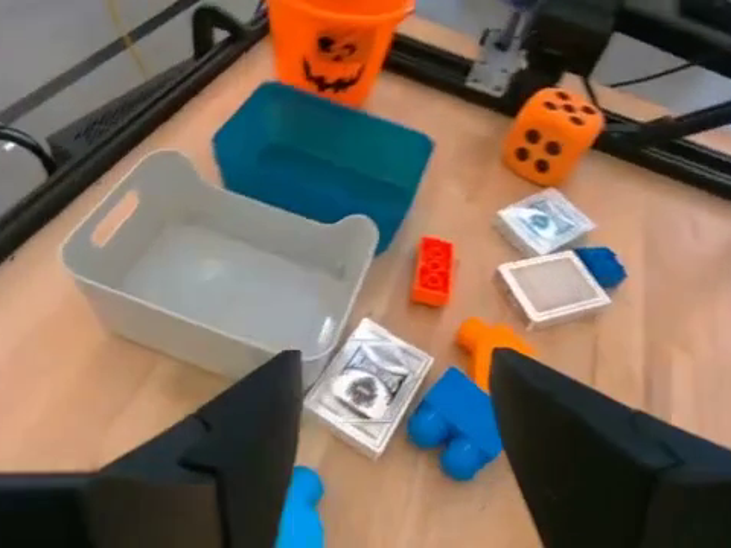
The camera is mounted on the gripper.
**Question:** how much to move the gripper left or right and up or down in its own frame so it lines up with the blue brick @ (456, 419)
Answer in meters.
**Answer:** Go 0.067 m to the right and 0.157 m down.

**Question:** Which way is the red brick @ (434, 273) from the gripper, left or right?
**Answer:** The red brick @ (434, 273)? right.

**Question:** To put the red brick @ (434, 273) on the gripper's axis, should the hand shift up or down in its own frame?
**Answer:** To aim directly at the red brick @ (434, 273), the end effector must shift, in its own frame, down.

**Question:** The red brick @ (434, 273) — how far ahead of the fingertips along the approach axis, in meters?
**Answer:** Approx. 0.320 m.

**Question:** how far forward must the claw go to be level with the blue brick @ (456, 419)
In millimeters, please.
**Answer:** The blue brick @ (456, 419) is 198 mm ahead.

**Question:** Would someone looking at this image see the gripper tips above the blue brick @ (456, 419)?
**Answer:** Yes.

